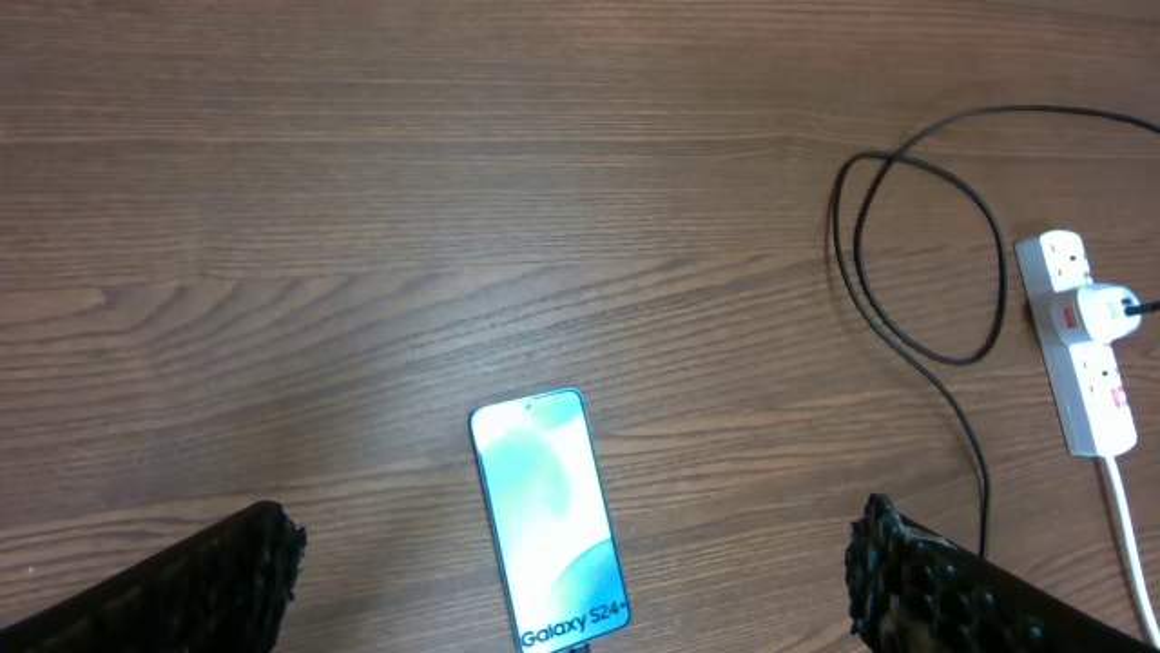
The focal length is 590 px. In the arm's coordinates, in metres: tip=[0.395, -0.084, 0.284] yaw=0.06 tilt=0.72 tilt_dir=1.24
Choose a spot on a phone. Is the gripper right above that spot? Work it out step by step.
Phone: pixel (530, 432)
Spot straight below the gripper: (432, 469)
Offset right in the picture ≈ 0.059 m
Offset up in the picture ≈ 0.022 m
Picture right, in the arm's axes = (cos(yaw), sin(yaw)) = (cos(0.06), sin(0.06)) = (0.998, 0.060)
Picture up, in the arm's axes = (-sin(yaw), cos(yaw)) = (-0.060, 0.998)
Move = offset right * picture right + offset up * picture up = 0.059 * (0.998, 0.060) + 0.022 * (-0.060, 0.998) = (0.058, 0.025) m
New position = tip + move = (0.395, -0.084) + (0.058, 0.025) = (0.453, -0.059) m
Distance to move = sqrt(0.058^2 + 0.025^2) = 0.063 m
Lined up (within 0.02 m)? 0.063 >= 0.02, so no
